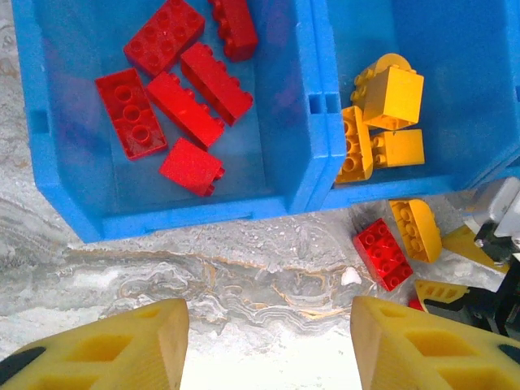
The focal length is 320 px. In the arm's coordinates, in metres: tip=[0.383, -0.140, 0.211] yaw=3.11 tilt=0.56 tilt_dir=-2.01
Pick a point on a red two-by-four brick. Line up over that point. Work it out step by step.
Red two-by-four brick: pixel (175, 26)
Going straight down, the gripper lands at: (216, 248)
Offset right in the picture ≈ -0.037 m
Offset up in the picture ≈ 0.179 m
Picture right, in the arm's axes = (cos(yaw), sin(yaw)) = (cos(3.11), sin(3.11)) = (-1.000, 0.032)
Picture up, in the arm's axes = (-sin(yaw), cos(yaw)) = (-0.032, -1.000)
Move = offset right · picture right + offset up · picture up = -0.037 · (-1.000, 0.032) + 0.179 · (-0.032, -1.000) = (0.031, -0.180) m
Goal = tip + move = (0.383, -0.140) + (0.031, -0.180) = (0.414, -0.320) m
Length of the move = √(0.031² + (-0.180)²) = 0.183 m
Lined up before moving (within 0.02 m)? 0.183 ≥ 0.02, so no
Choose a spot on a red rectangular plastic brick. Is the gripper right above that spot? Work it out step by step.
Red rectangular plastic brick: pixel (122, 91)
Going straight down, the gripper lands at: (216, 248)
Offset right in the picture ≈ -0.075 m
Offset up in the picture ≈ 0.125 m
Picture right, in the arm's axes = (cos(yaw), sin(yaw)) = (cos(3.11), sin(3.11)) = (-1.000, 0.032)
Picture up, in the arm's axes = (-sin(yaw), cos(yaw)) = (-0.032, -1.000)
Move = offset right · picture right + offset up · picture up = -0.075 · (-1.000, 0.032) + 0.125 · (-0.032, -1.000) = (0.071, -0.127) m
Goal = tip + move = (0.383, -0.140) + (0.071, -0.127) = (0.454, -0.267) m
Length of the move = √(0.071² + (-0.127)²) = 0.145 m
Lined up (within 0.02 m)? 0.145 ≥ 0.02, so no
